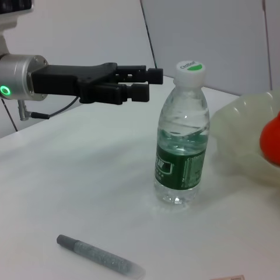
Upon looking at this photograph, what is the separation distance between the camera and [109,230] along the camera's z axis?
445mm

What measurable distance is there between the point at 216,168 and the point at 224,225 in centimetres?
12.1

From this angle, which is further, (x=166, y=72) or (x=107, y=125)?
(x=166, y=72)

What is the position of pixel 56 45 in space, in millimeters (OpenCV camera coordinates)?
(-198, -226, 841)

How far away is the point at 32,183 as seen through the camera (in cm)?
60.1

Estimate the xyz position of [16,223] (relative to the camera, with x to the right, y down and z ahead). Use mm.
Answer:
(-179, 120, 509)

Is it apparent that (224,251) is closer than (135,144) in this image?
Yes

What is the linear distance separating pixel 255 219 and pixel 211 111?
1.036 feet

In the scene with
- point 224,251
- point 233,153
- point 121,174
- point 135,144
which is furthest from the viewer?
point 135,144

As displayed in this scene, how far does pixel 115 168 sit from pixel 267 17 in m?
0.342

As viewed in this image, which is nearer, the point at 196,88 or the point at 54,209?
the point at 196,88

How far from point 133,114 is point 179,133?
1.256 ft

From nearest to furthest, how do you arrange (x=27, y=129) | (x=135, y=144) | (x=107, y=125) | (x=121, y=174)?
(x=121, y=174) < (x=135, y=144) < (x=107, y=125) < (x=27, y=129)

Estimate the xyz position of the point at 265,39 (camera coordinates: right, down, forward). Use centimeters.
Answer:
(20.6, -16.6, 59.5)

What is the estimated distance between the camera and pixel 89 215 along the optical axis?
484mm

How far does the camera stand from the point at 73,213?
496 mm

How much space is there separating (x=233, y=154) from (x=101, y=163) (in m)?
0.229

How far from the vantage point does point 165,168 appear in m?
0.422

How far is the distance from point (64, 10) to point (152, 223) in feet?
1.931

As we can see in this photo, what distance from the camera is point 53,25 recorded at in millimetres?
821

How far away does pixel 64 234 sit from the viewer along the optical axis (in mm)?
460

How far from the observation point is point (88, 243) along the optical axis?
0.433m

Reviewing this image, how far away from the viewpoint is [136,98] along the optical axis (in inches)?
15.81
